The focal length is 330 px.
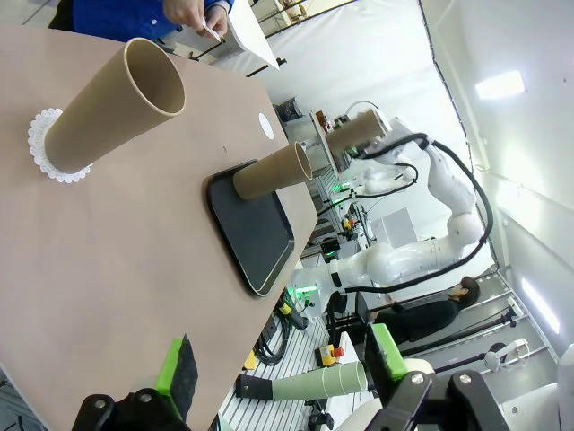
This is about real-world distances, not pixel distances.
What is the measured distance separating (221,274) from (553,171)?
2919 mm

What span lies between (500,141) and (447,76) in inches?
44.18

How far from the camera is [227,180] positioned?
67.0 centimetres

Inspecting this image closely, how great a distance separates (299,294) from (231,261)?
0.608 metres

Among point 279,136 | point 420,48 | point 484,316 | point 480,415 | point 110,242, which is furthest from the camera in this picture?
point 484,316

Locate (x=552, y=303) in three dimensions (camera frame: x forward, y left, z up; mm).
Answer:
(2525, -2872, -877)

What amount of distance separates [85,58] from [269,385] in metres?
0.843

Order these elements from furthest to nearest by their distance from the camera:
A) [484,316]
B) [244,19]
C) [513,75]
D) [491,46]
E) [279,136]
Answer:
[484,316] > [491,46] > [513,75] > [244,19] > [279,136]

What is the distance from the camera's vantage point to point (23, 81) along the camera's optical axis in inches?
10.51

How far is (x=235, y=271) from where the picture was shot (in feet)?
1.947

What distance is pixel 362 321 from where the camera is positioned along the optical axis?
309.3 centimetres

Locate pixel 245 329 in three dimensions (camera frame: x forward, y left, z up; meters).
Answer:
(0.558, 0.066, -0.192)

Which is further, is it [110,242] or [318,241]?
[318,241]

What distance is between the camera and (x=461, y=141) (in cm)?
318.0

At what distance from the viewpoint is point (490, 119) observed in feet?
9.966

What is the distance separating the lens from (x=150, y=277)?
0.394 metres

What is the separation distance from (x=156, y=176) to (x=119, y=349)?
0.263m

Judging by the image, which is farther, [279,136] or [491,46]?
[491,46]

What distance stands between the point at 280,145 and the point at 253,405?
2.779ft

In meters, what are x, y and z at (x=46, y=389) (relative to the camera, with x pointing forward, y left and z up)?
(0.210, 0.213, -0.151)

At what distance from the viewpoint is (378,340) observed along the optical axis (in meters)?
0.116

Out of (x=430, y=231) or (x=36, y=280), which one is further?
(x=430, y=231)

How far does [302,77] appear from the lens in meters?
3.048
